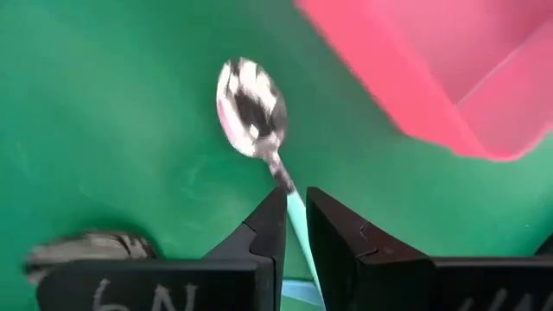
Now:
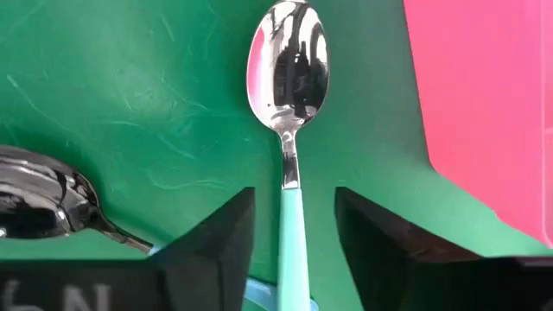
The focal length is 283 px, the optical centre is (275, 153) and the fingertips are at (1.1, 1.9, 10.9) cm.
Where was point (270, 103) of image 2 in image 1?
[245, 138]
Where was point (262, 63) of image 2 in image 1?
[226, 112]
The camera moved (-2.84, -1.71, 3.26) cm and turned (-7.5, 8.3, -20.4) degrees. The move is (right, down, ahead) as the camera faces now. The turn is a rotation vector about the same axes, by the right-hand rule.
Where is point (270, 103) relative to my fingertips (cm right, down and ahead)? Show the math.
Match in image 1: (245, 138)
Lens distortion: small
Corrected for the turn = (245, 138) rotated by (7.5, -8.3, 20.4) degrees = (217, 83)
Parallax in x = 217 - 270 = -53 px
Pixels from centre = 217 - 275 = -58 px
Depth = (focal length * move right - pixels from centre * move ahead) / parallax = (283 * (-2.84) - (-58) * 3.26) / (-53) = (-803.72 - (-189.08)) / (-53) = -614.64 / (-53) = 11.6 cm
Right of the camera = (x - centre x) * depth / focal length = (270 - 275) * 11.6 / 283 = -0.2 cm
Down from the camera = (y - centre y) * depth / focal length = (103 - 153) * 11.6 / 283 = -2.0 cm
Offset = (right, down, depth) - fingertips = (-0.2, -2.0, 11.6) - (1.1, 1.9, 10.9) = (-1.3, -3.9, 0.7) cm
Between the fingers? no
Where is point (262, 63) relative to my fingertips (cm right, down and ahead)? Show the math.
Match in image 1: (226, 112)
Lens distortion: small
Corrected for the turn = (226, 112) rotated by (7.5, -8.3, 20.4) degrees = (207, 49)
Parallax in x = 207 - 262 = -55 px
Pixels from centre = 207 - 275 = -68 px
Depth = (focal length * move right - pixels from centre * move ahead) / parallax = (283 * (-2.84) - (-68) * 3.26) / (-55) = (-803.72 - (-221.68)) / (-55) = -582.04 / (-55) = 10.6 cm
Right of the camera = (x - centre x) * depth / focal length = (262 - 275) * 10.6 / 283 = -0.5 cm
Down from the camera = (y - centre y) * depth / focal length = (63 - 153) * 10.6 / 283 = -3.4 cm
Offset = (right, down, depth) - fingertips = (-0.5, -3.4, 10.6) - (1.1, 1.9, 10.9) = (-1.6, -5.3, -0.3) cm
Between the fingers? no
